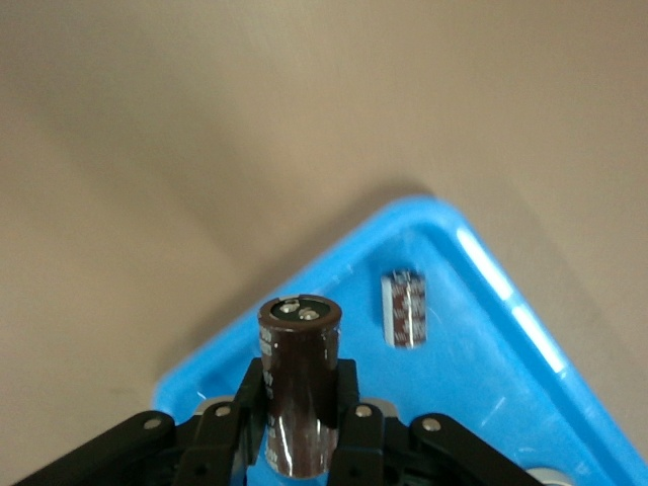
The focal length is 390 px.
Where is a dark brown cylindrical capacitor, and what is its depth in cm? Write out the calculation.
Position in the image: (300, 338)
Edges: (265, 386), (336, 386)
Size in the image = 336 − 265 = 71 px
Physical size ≈ 2.5 cm
Depth = focal length × physical size ÷ size in the image = 390 × 2.5 ÷ 71 = 13.7 cm
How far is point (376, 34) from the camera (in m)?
0.247
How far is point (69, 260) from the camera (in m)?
0.293
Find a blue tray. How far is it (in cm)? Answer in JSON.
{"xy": [495, 394], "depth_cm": 29.2}
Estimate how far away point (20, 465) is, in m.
0.336
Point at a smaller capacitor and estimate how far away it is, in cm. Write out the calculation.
Position in the image: (404, 308)
Edges: (402, 268), (406, 347)
Size in the image = √((406 − 402)² + (347 − 268)²) = 79 px
Physical size ≈ 5.2 cm
Depth = focal length × physical size ÷ size in the image = 390 × 5.2 ÷ 79 = 25.7 cm
